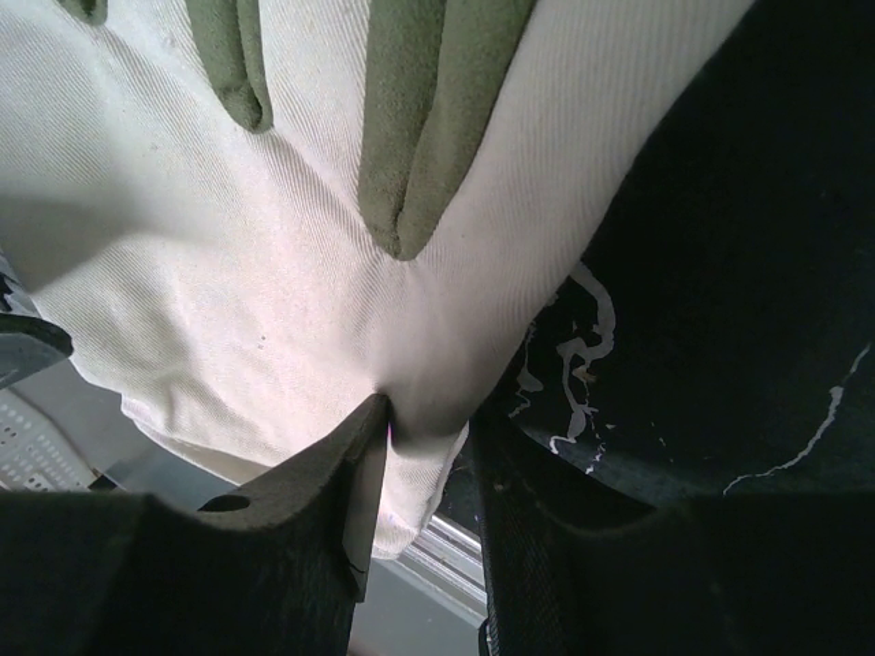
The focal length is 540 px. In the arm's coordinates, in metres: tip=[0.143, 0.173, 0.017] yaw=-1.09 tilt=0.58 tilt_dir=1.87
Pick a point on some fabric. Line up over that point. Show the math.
Fabric: at (205, 258)
Spot straight below the gripper: (429, 404)
Error right in the image ≈ -0.065 m
Error up in the image ≈ 0.032 m
Image right, in the arm's axes = (cos(yaw), sin(yaw)) = (cos(-1.09), sin(-1.09)) = (0.462, -0.887)
Image up, in the arm's axes = (-sin(yaw), cos(yaw)) = (0.887, 0.462)
Move = error right × image right + error up × image up = -0.065 × (0.462, -0.887) + 0.032 × (0.887, 0.462) = (-0.002, 0.072) m
New position = tip + move = (0.143, 0.173) + (-0.002, 0.072) = (0.141, 0.245) m
Distance to move = √((-0.002)² + 0.072²) = 0.072 m
Lined up already (within 0.02 m)? 0.072 ≥ 0.02, so no
